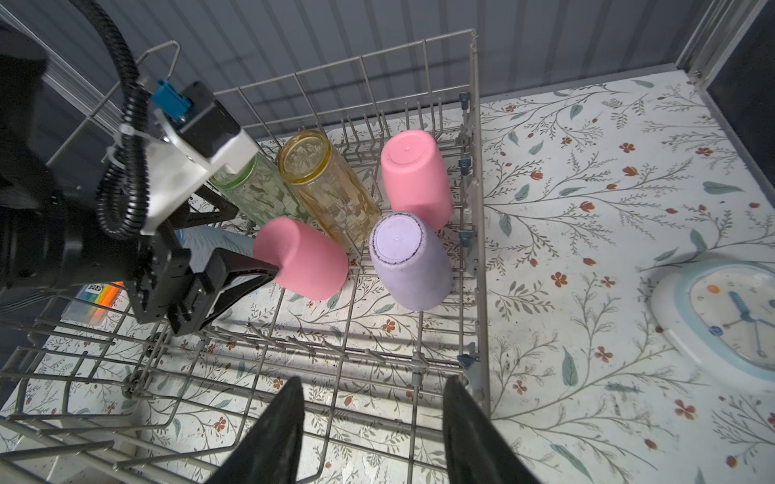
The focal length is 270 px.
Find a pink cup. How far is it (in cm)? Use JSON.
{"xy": [292, 246], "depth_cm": 27.4}
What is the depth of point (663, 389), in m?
0.247
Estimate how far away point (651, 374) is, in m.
0.254
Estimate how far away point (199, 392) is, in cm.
38.4
